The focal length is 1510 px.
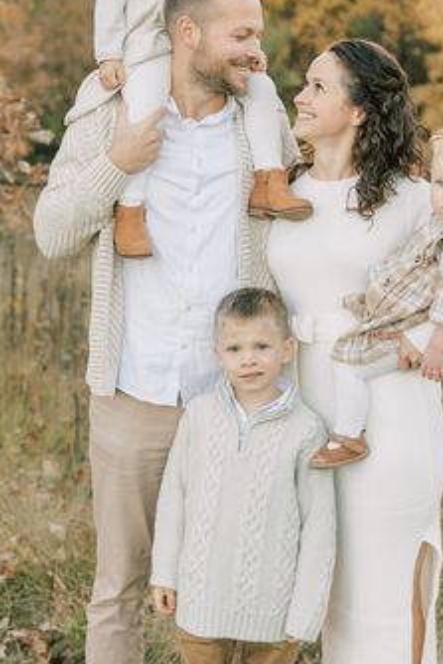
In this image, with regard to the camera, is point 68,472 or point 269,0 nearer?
point 68,472

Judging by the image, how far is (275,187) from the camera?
355 cm

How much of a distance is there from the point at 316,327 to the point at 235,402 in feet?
0.87

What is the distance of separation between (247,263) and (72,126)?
2.00 ft

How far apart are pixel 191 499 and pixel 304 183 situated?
79 centimetres

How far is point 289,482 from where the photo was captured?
3.47 m

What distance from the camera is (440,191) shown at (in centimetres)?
343

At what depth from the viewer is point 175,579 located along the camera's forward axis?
141 inches

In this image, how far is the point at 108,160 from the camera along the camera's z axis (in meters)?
3.55

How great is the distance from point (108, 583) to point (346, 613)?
23.6 inches

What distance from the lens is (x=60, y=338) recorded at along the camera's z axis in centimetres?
791

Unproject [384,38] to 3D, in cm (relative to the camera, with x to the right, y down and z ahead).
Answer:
(216, -388, 1974)

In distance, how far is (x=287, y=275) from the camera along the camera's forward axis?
11.8 feet

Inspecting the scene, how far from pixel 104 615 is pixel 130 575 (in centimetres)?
12

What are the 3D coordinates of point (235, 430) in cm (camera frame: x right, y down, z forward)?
(3, 22, 348)

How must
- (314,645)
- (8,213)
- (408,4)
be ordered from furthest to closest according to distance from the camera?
(408,4)
(8,213)
(314,645)

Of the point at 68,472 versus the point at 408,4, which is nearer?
the point at 68,472

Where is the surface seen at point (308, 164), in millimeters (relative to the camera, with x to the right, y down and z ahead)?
(217, -416, 3721)

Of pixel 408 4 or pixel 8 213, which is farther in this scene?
pixel 408 4

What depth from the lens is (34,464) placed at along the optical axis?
21.9ft

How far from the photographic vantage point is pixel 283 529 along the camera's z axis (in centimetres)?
348

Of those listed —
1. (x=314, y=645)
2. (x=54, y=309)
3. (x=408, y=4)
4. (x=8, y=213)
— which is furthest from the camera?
(x=408, y=4)

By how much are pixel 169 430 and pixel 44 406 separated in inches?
147
